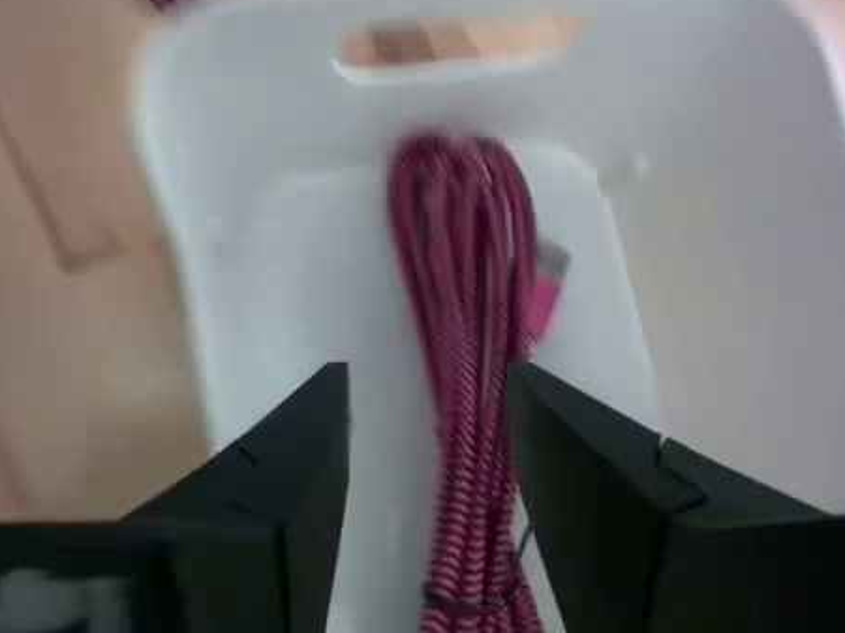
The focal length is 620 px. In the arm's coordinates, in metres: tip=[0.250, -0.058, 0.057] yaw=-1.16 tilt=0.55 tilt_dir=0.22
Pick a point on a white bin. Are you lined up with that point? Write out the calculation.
White bin: pixel (735, 333)
Going straight down, the gripper lands at: (393, 402)
Offset right in the picture ≈ 0.083 m
Offset up in the picture ≈ 0.016 m
Picture right, in the arm's axes = (cos(yaw), sin(yaw)) = (cos(-1.16), sin(-1.16)) = (0.399, -0.917)
Picture up, in the arm's axes = (-sin(yaw), cos(yaw)) = (0.917, 0.399)
Move = offset right × picture right + offset up × picture up = 0.083 × (0.399, -0.917) + 0.016 × (0.917, 0.399) = (0.048, -0.070) m
Goal = tip + move = (0.250, -0.058) + (0.048, -0.070) = (0.298, -0.128) m
Length of the move = √(0.048² + (-0.070)²) = 0.085 m
Lined up (within 0.02 m)? 0.085 ≥ 0.02, so no
